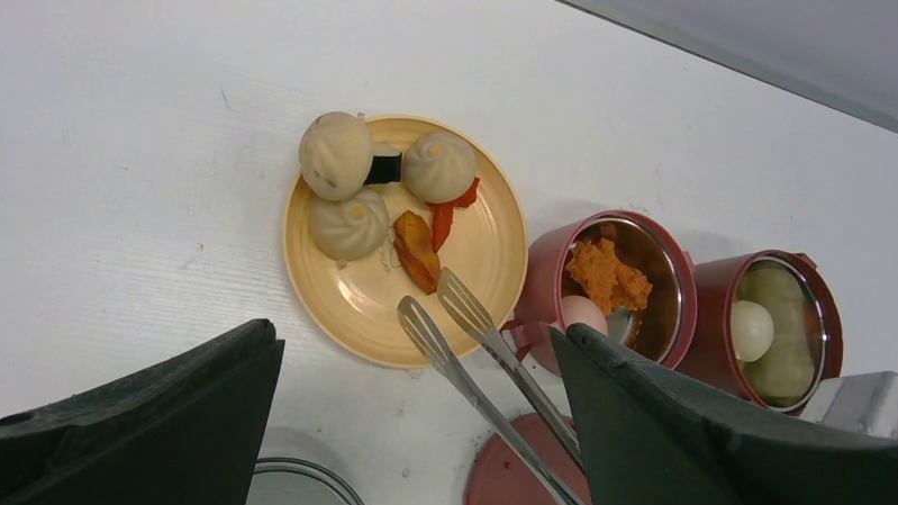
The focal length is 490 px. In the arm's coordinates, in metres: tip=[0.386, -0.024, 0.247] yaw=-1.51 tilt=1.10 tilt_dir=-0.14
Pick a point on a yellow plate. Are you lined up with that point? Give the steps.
Yellow plate: pixel (350, 295)
Where the gripper would land, going straight down: (315, 349)
Error right in the image ≈ 0.024 m
Error up in the image ≈ 0.043 m
Image right, in the arm's axes = (cos(yaw), sin(yaw)) = (cos(-1.51), sin(-1.51)) = (0.061, -0.998)
Image up, in the arm's axes = (-sin(yaw), cos(yaw)) = (0.998, 0.061)
Move = error right · image right + error up · image up = 0.024 · (0.061, -0.998) + 0.043 · (0.998, 0.061) = (0.044, -0.021) m
New position = tip + move = (0.386, -0.024) + (0.044, -0.021) = (0.430, -0.045) m
Length of the move = √(0.044² + (-0.021)²) = 0.049 m
Lined up (within 0.02 m)? 0.049 ≥ 0.02, so no
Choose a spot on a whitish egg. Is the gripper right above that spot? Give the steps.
Whitish egg: pixel (751, 321)
Where the gripper would land, going straight down: (315, 349)
Error right in the image ≈ 0.401 m
Error up in the image ≈ 0.033 m
Image right, in the arm's axes = (cos(yaw), sin(yaw)) = (cos(-1.51), sin(-1.51)) = (0.061, -0.998)
Image up, in the arm's axes = (-sin(yaw), cos(yaw)) = (0.998, 0.061)
Move = error right · image right + error up · image up = 0.401 · (0.061, -0.998) + 0.033 · (0.998, 0.061) = (0.057, -0.398) m
New position = tip + move = (0.386, -0.024) + (0.057, -0.398) = (0.443, -0.422) m
Length of the move = √(0.057² + (-0.398)²) = 0.402 m
Lined up (within 0.02 m)? 0.402 ≥ 0.02, so no
